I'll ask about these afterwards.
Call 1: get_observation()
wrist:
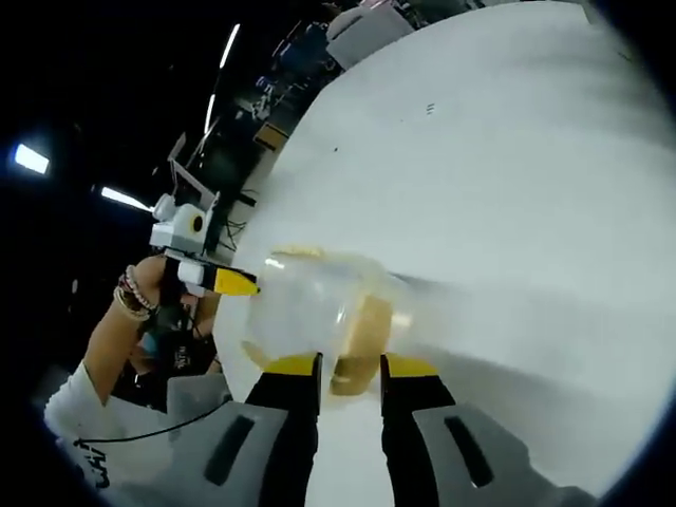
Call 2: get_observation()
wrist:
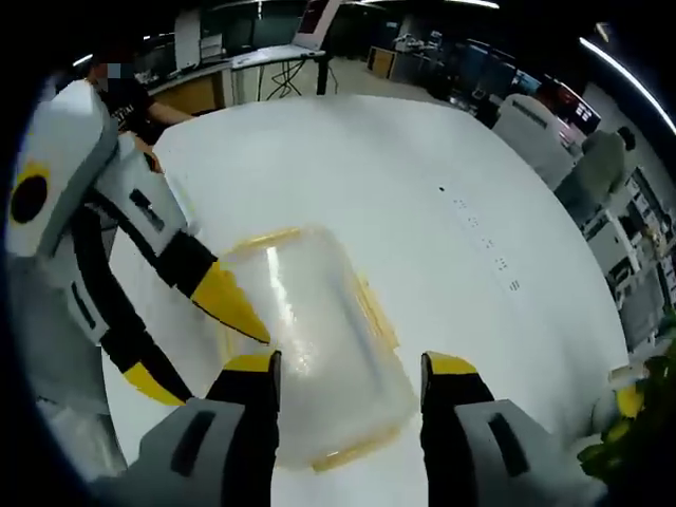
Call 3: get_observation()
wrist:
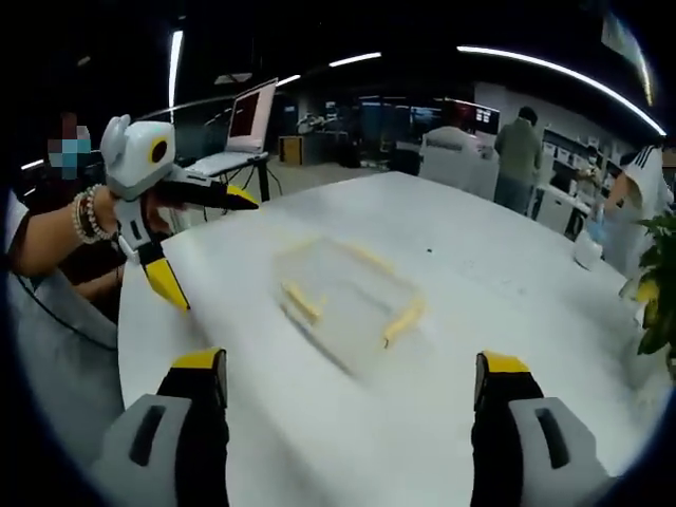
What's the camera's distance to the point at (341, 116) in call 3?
4.531 meters

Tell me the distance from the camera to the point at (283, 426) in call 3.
0.167 meters

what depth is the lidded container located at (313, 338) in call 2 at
0.208 meters

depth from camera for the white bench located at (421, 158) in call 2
0.416 meters

